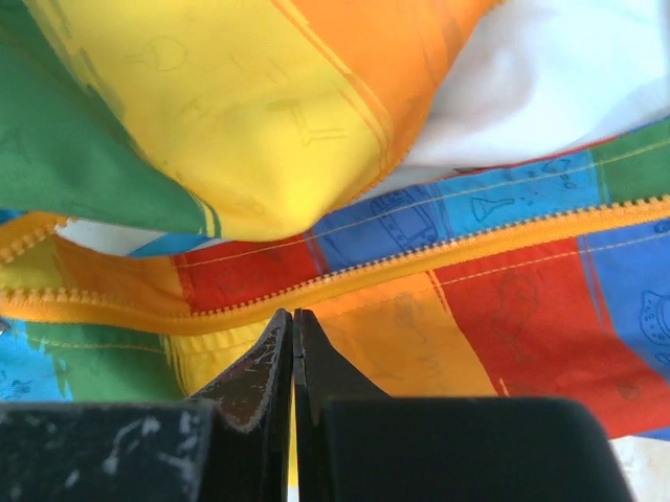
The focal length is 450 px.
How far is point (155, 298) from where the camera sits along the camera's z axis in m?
0.17

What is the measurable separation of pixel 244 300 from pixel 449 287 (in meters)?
0.08

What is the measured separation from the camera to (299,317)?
133 millimetres

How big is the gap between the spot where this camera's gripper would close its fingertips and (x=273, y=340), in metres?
0.04

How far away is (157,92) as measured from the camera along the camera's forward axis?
0.413 feet

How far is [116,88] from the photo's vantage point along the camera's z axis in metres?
0.12

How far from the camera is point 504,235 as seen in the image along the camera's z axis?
0.588 feet

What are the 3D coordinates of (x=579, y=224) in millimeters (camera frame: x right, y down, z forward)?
(92, -10, 177)

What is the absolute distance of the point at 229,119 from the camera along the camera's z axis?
0.12m

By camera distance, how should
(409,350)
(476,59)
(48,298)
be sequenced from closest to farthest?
1. (48,298)
2. (476,59)
3. (409,350)

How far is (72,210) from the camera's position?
0.09 metres

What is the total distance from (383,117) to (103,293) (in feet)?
0.34

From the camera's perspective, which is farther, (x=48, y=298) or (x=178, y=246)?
(x=178, y=246)

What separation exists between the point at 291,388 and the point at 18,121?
78 mm

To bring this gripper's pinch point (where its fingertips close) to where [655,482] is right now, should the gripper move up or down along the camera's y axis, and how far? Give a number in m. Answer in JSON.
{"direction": "down", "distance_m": 0.112}

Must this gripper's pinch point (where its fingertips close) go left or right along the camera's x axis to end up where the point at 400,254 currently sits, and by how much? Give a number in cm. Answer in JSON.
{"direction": "right", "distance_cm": 3.8}

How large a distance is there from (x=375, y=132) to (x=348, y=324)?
8.1 centimetres

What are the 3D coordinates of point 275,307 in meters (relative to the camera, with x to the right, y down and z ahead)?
(-0.024, 0.023, 0.179)

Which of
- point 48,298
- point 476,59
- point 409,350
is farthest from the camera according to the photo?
point 409,350

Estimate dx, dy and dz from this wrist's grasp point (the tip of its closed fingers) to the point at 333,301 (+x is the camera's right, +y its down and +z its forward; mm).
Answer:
(12, -1, 33)

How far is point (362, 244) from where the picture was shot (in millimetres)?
180

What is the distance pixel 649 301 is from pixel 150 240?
190mm

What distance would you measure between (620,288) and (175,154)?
16.6 cm

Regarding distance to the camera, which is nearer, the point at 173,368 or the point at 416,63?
the point at 416,63

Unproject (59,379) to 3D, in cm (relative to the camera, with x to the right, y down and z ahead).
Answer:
(-8.4, 3.9, 13.2)

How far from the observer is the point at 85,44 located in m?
0.13

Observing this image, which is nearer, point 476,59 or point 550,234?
point 476,59
